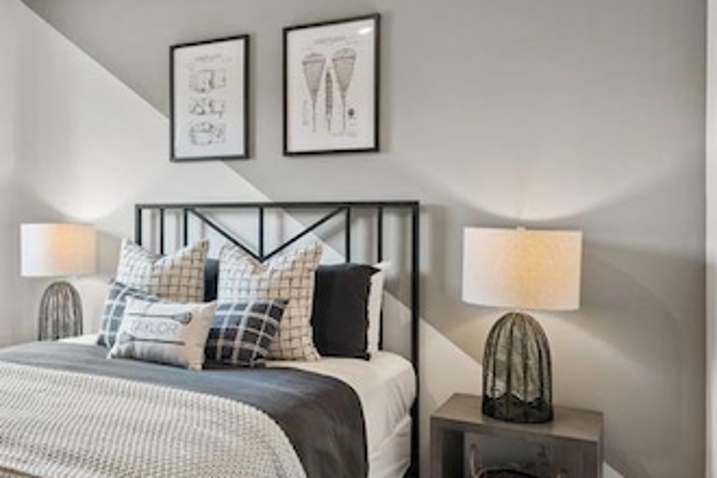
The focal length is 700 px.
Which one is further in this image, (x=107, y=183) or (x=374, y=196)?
(x=107, y=183)

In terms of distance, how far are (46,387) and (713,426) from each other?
220 centimetres

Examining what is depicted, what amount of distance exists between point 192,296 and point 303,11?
149 cm

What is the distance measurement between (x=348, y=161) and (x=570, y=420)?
143 centimetres

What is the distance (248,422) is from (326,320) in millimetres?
1100

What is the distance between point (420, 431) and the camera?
126 inches

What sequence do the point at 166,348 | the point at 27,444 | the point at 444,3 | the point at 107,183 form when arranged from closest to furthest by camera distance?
the point at 27,444, the point at 166,348, the point at 444,3, the point at 107,183

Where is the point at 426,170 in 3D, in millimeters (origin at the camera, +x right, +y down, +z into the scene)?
(284, -305, 3222)

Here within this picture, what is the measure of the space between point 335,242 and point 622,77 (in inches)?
53.1

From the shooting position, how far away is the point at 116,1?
3.82m

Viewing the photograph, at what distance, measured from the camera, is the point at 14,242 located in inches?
158

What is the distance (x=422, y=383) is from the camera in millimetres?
3217

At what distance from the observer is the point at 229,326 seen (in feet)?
8.86

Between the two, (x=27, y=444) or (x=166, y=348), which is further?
(x=166, y=348)

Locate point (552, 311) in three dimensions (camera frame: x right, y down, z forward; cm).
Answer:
(75, 29, 299)

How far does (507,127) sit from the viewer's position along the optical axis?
310cm

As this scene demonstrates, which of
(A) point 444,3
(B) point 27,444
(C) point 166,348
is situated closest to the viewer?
(B) point 27,444

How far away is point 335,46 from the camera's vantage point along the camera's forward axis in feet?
10.9

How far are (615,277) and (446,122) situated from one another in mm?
922

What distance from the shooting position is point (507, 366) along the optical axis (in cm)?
279

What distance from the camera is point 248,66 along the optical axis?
351cm

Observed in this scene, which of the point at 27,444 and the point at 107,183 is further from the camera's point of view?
the point at 107,183

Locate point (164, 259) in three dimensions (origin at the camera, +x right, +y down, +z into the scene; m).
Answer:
(-0.89, 0.09, 3.08)
